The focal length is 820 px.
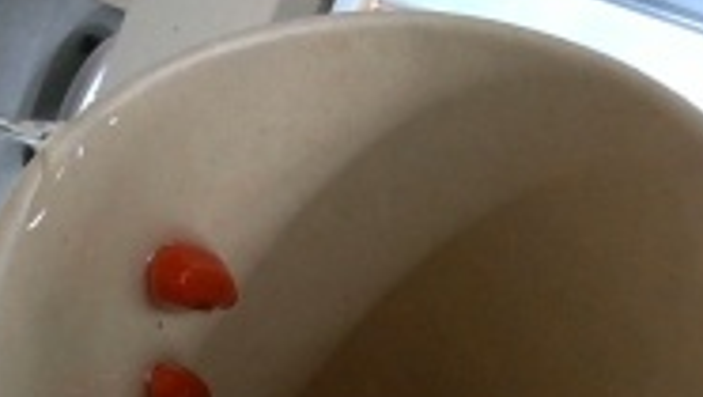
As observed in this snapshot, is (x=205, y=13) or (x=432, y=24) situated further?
(x=205, y=13)

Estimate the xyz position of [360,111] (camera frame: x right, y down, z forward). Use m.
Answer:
(0.001, -0.010, 0.099)

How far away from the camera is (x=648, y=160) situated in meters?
0.09

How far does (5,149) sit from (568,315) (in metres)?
1.91

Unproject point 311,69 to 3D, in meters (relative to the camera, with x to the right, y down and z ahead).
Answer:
(-0.005, -0.014, 0.094)

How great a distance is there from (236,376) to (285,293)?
1.8cm

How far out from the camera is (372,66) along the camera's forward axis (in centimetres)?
9.6

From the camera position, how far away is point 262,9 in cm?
149.4

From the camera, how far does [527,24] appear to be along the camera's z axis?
4.852 ft

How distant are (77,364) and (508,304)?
0.208 ft

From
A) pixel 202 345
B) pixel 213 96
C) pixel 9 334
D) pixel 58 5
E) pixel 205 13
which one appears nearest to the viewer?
pixel 9 334

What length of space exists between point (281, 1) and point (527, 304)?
1428 mm

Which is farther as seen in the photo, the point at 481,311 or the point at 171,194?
the point at 481,311

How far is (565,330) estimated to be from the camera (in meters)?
0.11

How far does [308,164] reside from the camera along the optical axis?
0.337 ft

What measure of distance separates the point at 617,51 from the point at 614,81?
4.810 feet

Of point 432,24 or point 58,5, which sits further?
point 58,5

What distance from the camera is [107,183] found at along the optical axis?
0.08 metres

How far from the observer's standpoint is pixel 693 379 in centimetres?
9.0

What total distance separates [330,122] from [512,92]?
0.82 inches

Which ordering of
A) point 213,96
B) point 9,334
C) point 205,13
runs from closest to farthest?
point 9,334, point 213,96, point 205,13

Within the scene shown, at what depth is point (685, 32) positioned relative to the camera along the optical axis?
1.49m

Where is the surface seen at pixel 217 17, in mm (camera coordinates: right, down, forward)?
(-242, -320, 1498)
